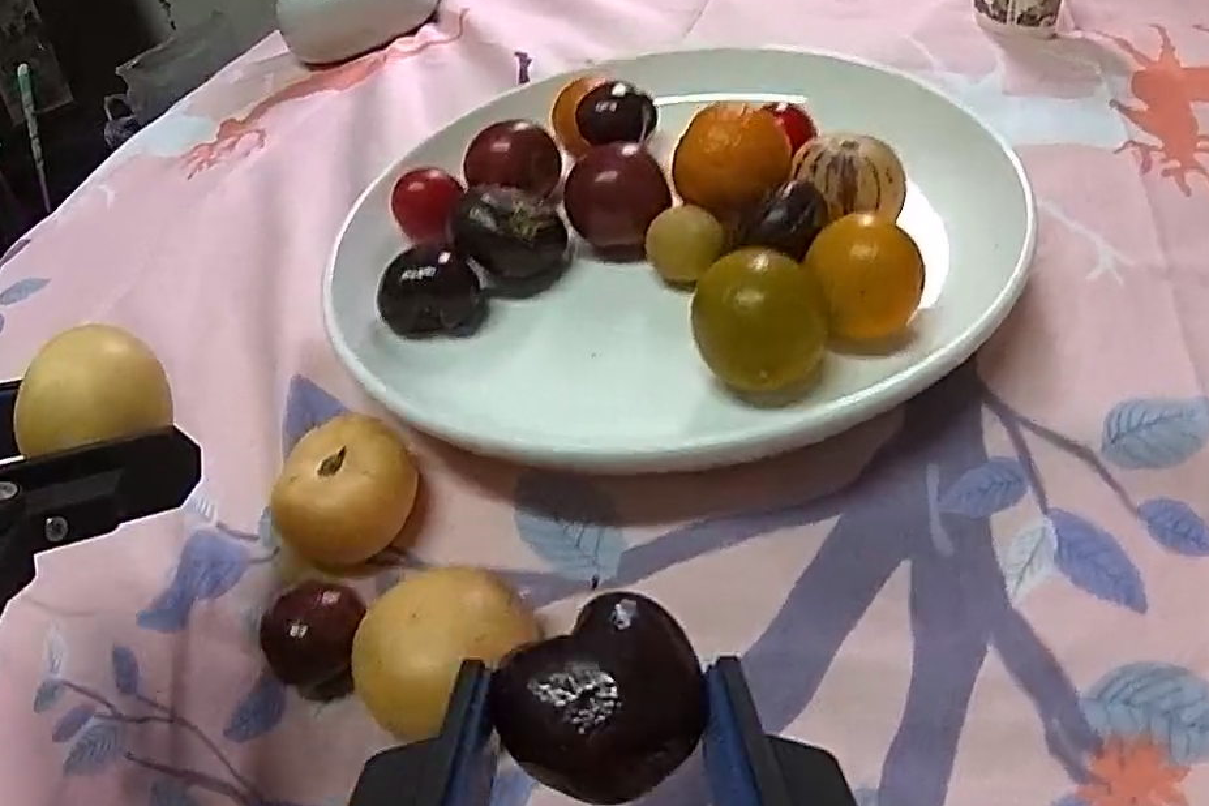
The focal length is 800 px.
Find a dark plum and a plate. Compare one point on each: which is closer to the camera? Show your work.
Dark plum: at (597, 715), depth: about 11.4 cm
Plate: at (617, 412), depth: about 23.9 cm
Depths: 11.4 < 23.9
Closer to the camera: dark plum
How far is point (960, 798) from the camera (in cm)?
15.1
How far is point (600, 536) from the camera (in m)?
0.219
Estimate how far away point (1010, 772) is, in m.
0.151
